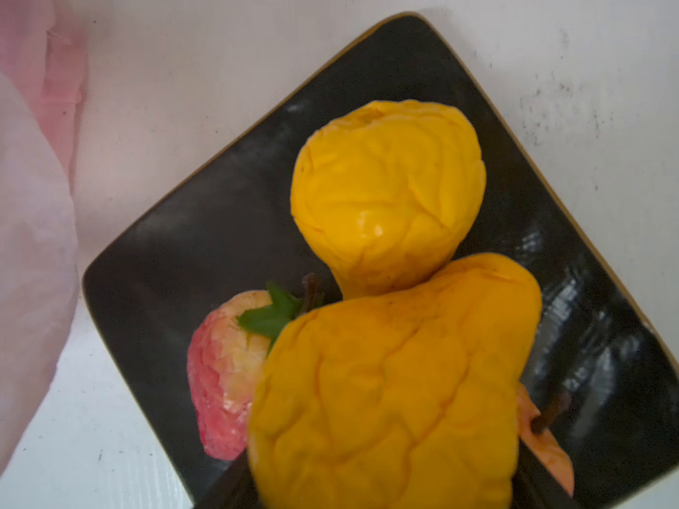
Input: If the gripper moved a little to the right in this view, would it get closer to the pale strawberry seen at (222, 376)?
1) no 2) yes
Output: 1
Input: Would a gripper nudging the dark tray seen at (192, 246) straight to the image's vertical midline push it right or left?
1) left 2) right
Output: 2
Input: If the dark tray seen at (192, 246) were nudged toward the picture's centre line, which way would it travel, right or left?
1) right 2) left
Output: 1
